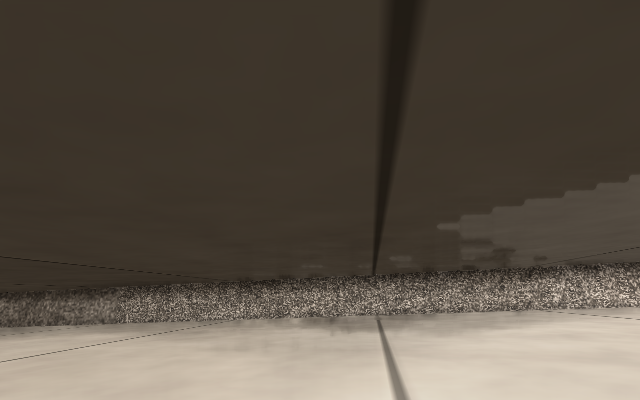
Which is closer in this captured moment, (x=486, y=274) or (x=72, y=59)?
(x=72, y=59)

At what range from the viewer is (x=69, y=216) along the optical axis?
30.6 centimetres

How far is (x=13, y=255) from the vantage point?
0.511 meters

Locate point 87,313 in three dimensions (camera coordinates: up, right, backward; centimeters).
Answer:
(-51.4, -105.4, -146.2)

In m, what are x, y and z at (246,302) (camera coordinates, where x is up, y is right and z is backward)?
(-0.435, -0.312, -1.369)

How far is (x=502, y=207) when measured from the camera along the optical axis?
0.337 metres

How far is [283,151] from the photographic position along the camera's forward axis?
0.620 ft

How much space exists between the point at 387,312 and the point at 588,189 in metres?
1.087

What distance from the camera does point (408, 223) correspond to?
395 mm

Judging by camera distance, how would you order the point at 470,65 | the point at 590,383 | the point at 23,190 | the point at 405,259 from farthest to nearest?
the point at 405,259
the point at 590,383
the point at 23,190
the point at 470,65

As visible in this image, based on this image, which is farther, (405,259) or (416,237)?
(405,259)

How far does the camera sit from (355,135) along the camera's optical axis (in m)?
0.174

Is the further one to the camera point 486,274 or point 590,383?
point 486,274

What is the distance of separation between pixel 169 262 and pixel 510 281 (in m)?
1.203

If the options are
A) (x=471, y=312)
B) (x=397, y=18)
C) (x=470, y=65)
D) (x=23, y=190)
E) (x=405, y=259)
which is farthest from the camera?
(x=471, y=312)

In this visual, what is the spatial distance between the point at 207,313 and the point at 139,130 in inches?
54.45

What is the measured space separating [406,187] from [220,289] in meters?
1.308

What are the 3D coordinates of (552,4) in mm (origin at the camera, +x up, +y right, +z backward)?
(60, 71, -98)

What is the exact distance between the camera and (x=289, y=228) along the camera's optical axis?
15.59 inches

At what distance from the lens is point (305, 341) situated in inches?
23.80

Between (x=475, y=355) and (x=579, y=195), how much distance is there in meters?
0.231

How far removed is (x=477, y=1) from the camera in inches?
3.79

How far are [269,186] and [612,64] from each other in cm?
19.9
